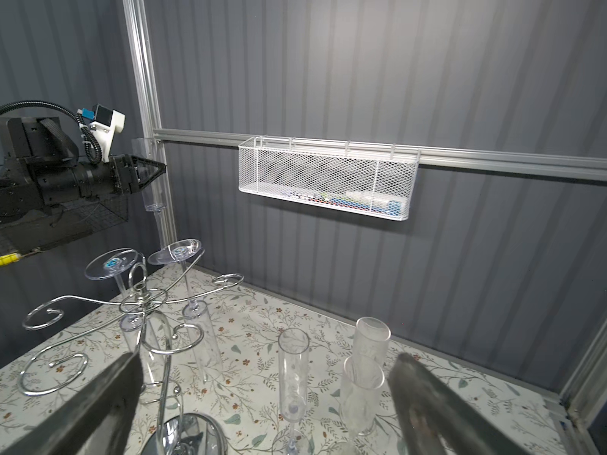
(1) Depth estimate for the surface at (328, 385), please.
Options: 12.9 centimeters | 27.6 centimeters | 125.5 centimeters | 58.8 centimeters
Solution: 58.8 centimeters
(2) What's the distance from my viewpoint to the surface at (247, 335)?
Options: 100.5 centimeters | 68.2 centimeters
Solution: 68.2 centimeters
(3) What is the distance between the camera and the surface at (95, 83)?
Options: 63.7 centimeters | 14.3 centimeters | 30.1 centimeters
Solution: 63.7 centimeters
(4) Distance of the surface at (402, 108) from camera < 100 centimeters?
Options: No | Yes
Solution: Yes
